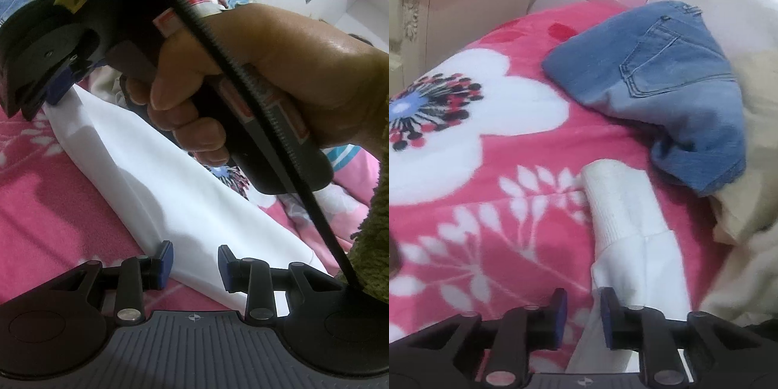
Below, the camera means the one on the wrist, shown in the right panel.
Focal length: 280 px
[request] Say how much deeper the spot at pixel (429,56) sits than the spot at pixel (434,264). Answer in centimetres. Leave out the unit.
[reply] 33.6
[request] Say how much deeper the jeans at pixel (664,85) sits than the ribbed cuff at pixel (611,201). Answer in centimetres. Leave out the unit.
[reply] 5.7
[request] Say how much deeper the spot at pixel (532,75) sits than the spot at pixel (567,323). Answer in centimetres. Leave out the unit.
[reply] 12.6
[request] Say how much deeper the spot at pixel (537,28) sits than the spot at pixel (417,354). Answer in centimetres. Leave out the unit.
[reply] 29.4
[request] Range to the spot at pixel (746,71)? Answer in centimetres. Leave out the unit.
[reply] 28.2
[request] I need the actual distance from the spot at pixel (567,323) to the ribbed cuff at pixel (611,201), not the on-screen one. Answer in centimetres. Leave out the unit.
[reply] 8.1
